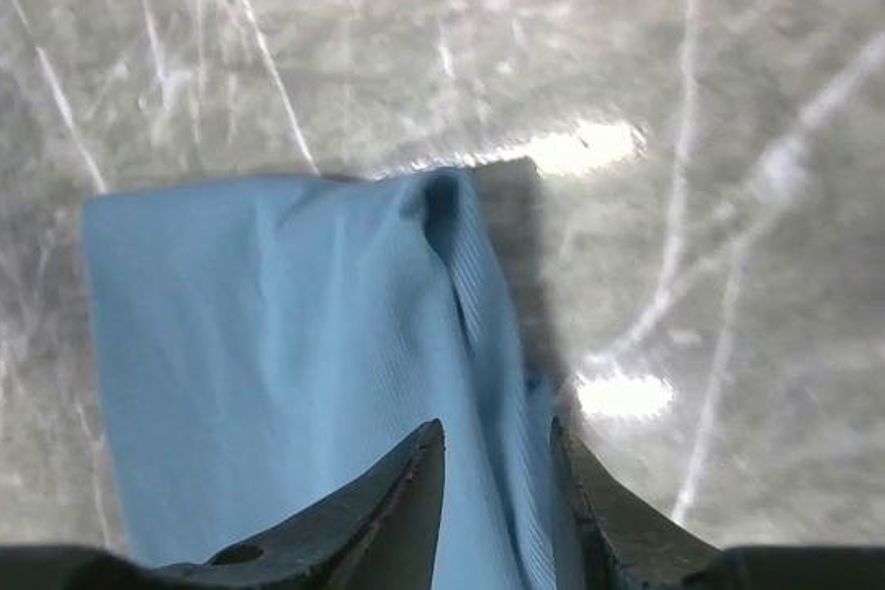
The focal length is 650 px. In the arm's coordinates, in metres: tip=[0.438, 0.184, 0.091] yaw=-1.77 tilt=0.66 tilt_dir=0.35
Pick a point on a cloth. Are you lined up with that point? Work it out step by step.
Cloth: at (287, 321)
Spot straight below the gripper: (588, 347)
Gap right in the picture ≈ -0.113 m
Gap up in the picture ≈ 0.002 m
Picture right, in the arm's axes = (cos(yaw), sin(yaw)) = (cos(-1.77), sin(-1.77)) = (-0.198, -0.980)
Picture up, in the arm's axes = (-sin(yaw), cos(yaw)) = (0.980, -0.198)
Move = gap right × picture right + gap up × picture up = -0.113 × (-0.198, -0.980) + 0.002 × (0.980, -0.198) = (0.024, 0.110) m
Goal = tip + move = (0.438, 0.184) + (0.024, 0.110) = (0.462, 0.294) m
Distance to move = √(0.024² + 0.110²) = 0.113 m
Lined up (within 0.02 m)? 0.113 ≥ 0.02, so no
